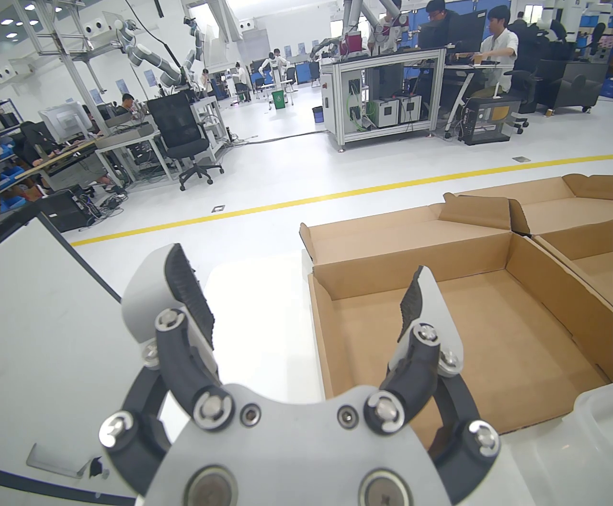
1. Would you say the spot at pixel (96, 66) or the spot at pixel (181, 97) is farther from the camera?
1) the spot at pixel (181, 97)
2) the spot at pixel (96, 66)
2
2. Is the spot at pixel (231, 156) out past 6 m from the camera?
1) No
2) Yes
1
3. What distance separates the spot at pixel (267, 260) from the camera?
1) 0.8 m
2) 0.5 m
2
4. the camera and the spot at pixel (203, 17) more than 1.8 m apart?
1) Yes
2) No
1
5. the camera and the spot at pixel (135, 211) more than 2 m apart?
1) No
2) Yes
2
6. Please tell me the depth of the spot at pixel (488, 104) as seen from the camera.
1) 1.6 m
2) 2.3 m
2
